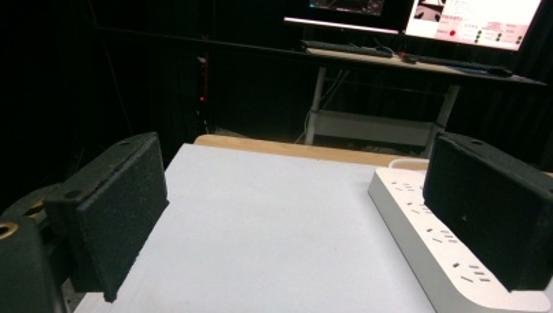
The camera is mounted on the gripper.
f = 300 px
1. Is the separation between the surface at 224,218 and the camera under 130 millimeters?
No.
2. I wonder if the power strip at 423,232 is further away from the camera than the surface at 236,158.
No.
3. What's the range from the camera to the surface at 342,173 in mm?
429
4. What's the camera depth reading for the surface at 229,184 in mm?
363
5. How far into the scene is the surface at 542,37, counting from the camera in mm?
2136
